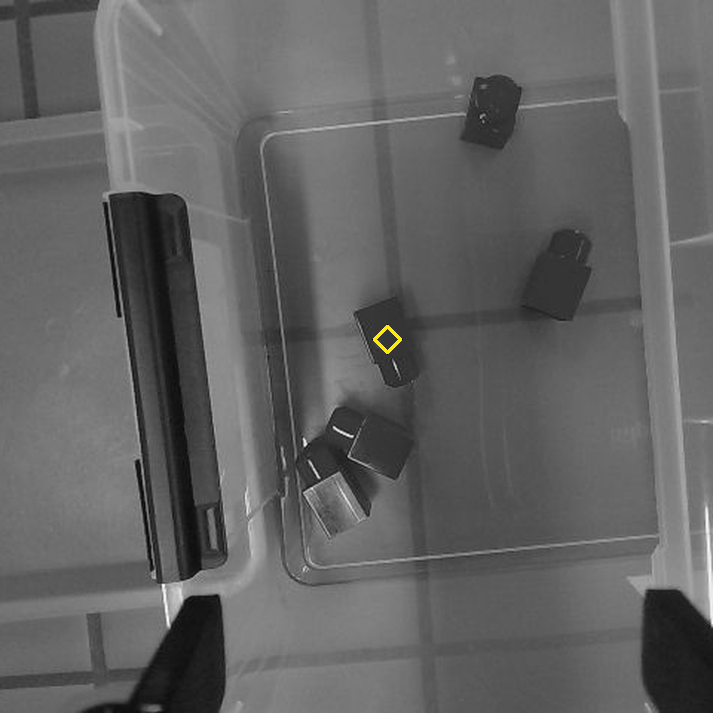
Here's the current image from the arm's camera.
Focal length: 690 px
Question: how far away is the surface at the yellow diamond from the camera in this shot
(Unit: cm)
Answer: It's 44.3 cm away.

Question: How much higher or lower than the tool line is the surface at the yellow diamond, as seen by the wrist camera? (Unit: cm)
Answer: Around 3.8 cm up, I think.

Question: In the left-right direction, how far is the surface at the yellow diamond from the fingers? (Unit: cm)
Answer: 0.7 cm to the left to line up with the surface at the yellow diamond.

